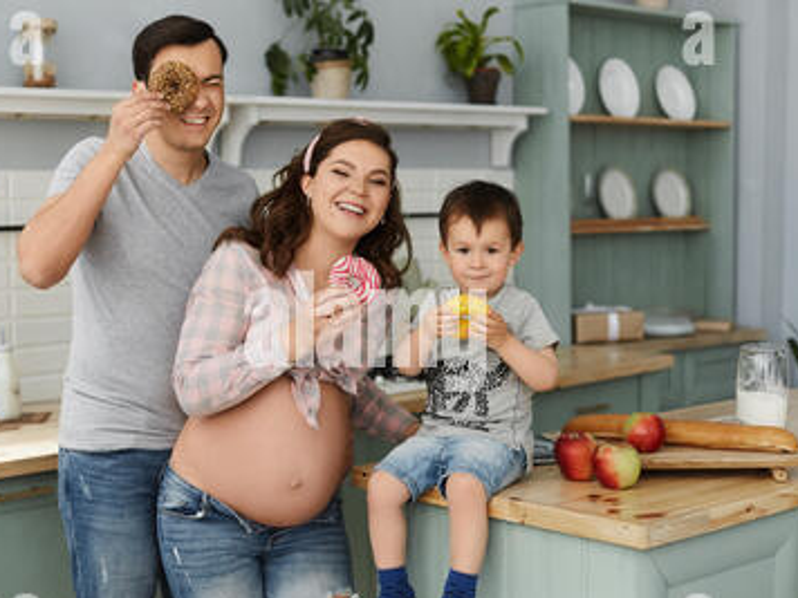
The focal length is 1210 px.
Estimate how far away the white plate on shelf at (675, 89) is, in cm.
539.5
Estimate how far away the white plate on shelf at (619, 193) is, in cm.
523.0
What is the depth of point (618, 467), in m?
2.096
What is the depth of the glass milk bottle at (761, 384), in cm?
255.7
